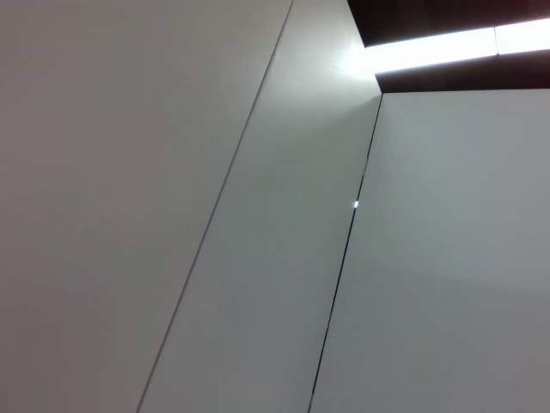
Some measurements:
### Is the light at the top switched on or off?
Switched on

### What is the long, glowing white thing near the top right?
A strip light

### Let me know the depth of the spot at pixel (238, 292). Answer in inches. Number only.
27.0

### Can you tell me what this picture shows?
Plain pale panels with thin dark seams between them rise toward a dark area where a bright white strip light is shining.

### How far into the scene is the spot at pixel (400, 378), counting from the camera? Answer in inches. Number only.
33.8

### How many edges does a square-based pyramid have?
Eight

